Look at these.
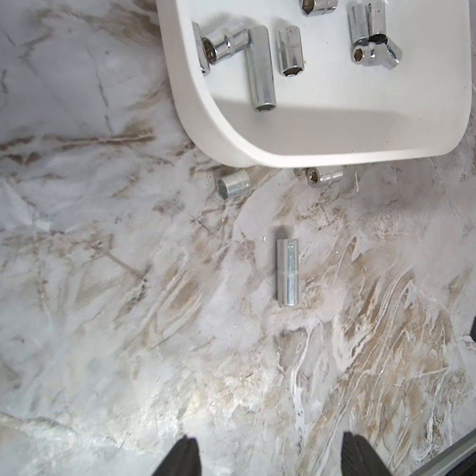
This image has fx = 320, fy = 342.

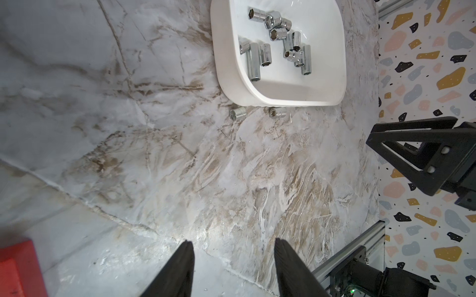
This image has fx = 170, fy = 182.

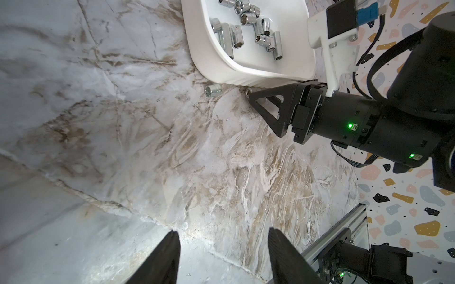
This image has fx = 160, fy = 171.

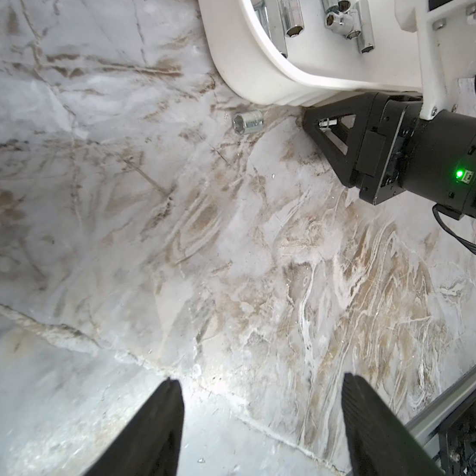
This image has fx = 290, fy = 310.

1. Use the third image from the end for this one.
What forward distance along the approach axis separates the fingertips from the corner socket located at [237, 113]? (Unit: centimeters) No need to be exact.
16
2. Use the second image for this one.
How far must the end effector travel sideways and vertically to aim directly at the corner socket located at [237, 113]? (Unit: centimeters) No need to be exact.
right 0 and up 3
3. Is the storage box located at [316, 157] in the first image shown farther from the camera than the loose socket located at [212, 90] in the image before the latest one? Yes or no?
no
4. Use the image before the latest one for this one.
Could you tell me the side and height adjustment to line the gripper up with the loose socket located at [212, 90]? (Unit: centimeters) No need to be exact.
left 2 and up 5
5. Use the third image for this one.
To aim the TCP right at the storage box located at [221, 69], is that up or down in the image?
up
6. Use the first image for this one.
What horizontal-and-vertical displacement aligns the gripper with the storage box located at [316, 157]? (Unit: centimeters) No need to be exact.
right 2 and up 6
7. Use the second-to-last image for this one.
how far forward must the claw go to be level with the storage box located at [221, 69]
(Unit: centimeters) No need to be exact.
15
